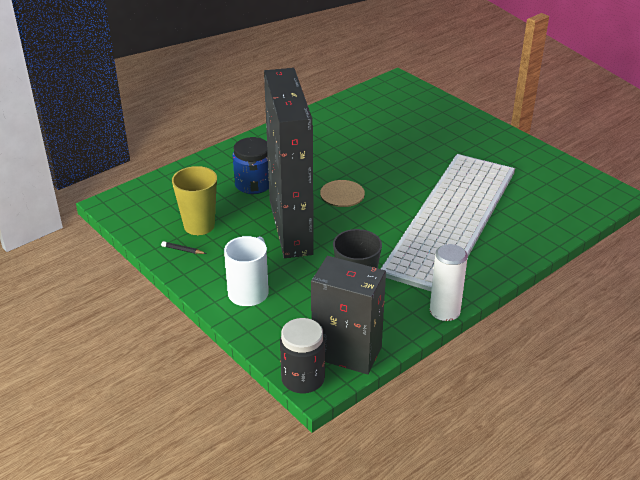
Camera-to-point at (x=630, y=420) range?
2.43 meters
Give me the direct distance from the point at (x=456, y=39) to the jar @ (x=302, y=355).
3.18 meters
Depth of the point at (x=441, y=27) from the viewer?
4.36 meters
